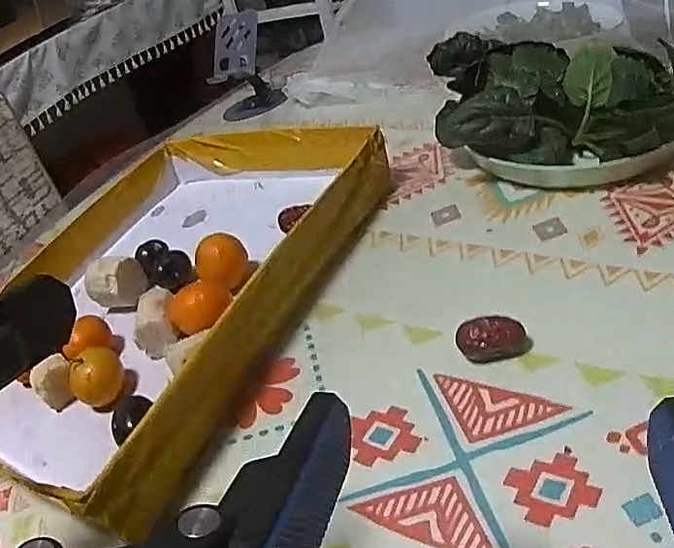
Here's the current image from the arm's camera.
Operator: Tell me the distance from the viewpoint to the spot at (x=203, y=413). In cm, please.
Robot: Roughly 27 cm from the viewpoint.
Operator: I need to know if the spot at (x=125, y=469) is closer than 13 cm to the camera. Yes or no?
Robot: no
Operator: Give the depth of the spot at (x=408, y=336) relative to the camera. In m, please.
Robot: Depth: 0.30 m.
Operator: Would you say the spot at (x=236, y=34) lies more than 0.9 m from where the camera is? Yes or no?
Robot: no
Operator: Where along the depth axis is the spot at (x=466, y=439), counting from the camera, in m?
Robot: It's 0.24 m away.
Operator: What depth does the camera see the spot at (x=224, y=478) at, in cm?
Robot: The spot at (x=224, y=478) sits about 26 cm away.
